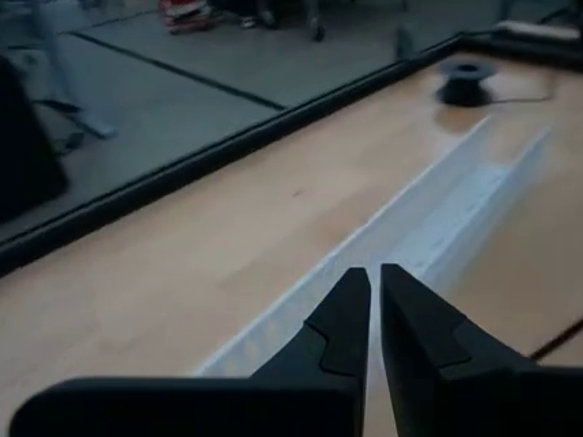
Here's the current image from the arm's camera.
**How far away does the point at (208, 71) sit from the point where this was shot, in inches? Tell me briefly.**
The camera is separated from the point at (208, 71) by 112.9 inches.

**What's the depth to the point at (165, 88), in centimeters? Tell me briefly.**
Measured from the camera, the point at (165, 88) is 271.0 centimeters away.

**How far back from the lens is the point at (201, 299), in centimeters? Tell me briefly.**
The depth of the point at (201, 299) is 29.5 centimeters.

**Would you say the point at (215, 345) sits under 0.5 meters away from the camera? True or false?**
true

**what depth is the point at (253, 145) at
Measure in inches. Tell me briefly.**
The estimated depth of the point at (253, 145) from the camera is 17.6 inches.

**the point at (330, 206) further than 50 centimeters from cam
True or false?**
false

